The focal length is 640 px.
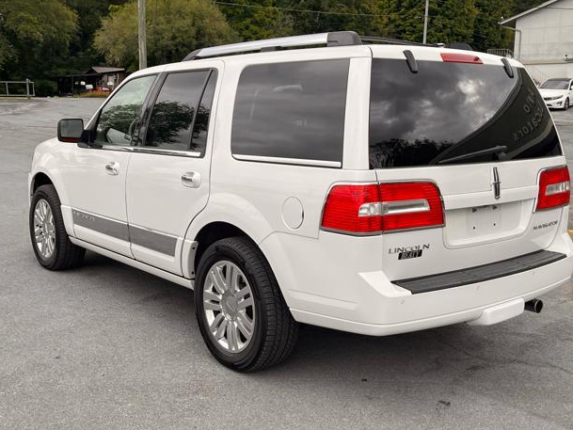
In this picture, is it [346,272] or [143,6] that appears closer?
[346,272]

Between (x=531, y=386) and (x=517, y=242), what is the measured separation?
2.76 ft

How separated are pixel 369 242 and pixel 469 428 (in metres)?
1.08

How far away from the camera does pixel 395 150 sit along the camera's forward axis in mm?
3249

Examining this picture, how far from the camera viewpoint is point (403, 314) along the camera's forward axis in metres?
3.18

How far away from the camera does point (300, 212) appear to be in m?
3.36

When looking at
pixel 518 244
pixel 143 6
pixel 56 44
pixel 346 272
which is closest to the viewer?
pixel 346 272

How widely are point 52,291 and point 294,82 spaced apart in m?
3.00

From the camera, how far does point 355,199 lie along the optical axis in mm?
3130

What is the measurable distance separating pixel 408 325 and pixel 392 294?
197 mm

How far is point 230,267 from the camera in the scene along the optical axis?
3.84 m

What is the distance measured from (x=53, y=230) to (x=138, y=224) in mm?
1608

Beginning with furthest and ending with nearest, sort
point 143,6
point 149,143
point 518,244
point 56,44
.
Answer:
point 56,44
point 143,6
point 149,143
point 518,244

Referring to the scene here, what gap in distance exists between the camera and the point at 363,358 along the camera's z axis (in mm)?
4111

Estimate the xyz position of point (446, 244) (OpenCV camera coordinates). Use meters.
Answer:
(0.84, 0.15, 3.37)

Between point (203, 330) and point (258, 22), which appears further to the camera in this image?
point (258, 22)

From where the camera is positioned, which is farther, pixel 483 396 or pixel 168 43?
pixel 168 43

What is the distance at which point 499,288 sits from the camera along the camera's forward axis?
351 centimetres

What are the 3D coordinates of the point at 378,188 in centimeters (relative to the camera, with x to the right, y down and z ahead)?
(45, -13, 314)

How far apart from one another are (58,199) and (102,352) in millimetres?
2057

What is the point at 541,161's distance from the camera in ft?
12.7

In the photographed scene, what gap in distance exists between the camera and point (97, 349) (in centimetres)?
416

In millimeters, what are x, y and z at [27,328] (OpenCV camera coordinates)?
(-1809, 796, 4501)
